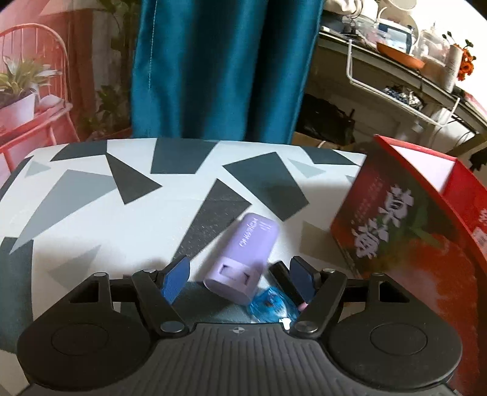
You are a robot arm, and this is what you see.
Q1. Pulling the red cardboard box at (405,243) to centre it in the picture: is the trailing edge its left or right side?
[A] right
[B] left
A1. [A] right

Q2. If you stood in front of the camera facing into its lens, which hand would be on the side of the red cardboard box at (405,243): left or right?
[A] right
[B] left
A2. [B] left

